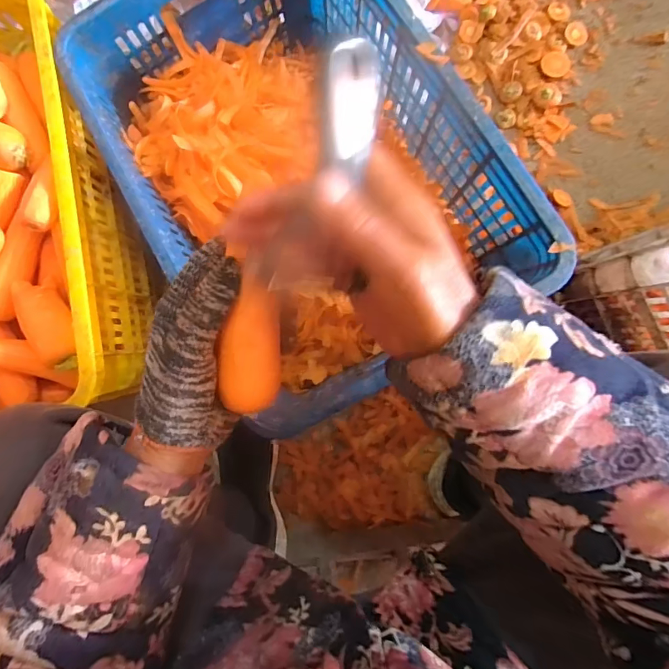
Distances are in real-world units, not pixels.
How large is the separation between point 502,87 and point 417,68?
12.05 inches

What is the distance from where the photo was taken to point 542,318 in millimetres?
221

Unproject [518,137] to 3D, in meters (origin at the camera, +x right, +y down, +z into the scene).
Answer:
(0.282, -0.311, 0.694)

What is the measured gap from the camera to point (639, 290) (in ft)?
1.733

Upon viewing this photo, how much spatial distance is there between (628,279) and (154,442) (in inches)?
21.03

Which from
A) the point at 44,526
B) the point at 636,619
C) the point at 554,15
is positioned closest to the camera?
the point at 636,619

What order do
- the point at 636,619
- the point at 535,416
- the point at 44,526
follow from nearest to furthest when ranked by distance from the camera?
the point at 535,416, the point at 636,619, the point at 44,526

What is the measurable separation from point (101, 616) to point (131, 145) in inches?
18.45

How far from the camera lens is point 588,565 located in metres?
0.235

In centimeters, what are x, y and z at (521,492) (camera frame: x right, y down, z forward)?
(9.0, 7.6, 24.1)

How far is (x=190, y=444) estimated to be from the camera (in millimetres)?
264

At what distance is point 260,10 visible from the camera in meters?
0.536

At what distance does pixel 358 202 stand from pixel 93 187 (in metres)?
0.464

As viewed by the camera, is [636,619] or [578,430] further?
[636,619]

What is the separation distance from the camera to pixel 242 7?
518 millimetres

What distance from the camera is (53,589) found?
0.837 ft

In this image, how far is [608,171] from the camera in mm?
688

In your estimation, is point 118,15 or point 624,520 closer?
point 624,520

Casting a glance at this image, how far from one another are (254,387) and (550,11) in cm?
76.3

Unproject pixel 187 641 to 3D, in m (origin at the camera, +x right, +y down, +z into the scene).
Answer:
(-0.119, 0.239, 0.366)

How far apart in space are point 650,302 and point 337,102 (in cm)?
47.5

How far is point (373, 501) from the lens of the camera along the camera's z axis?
70.7 centimetres

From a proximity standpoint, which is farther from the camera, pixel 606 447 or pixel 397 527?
pixel 397 527
